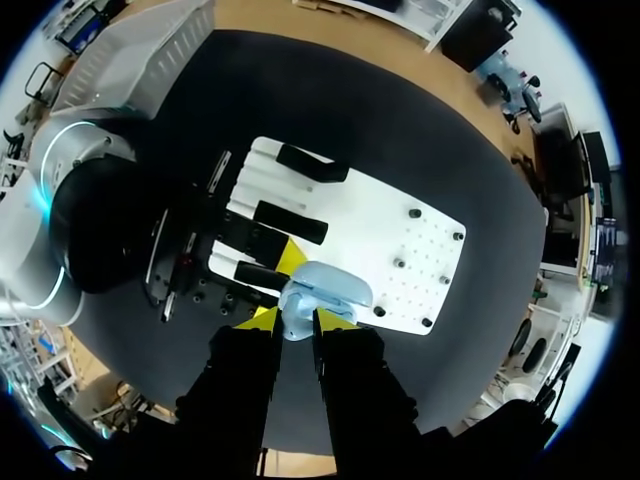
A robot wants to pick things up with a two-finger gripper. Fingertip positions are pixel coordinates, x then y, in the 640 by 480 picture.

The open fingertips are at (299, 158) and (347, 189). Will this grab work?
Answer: No

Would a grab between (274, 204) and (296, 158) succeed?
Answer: No

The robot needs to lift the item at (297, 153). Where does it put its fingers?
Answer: [[302, 187], [317, 151]]

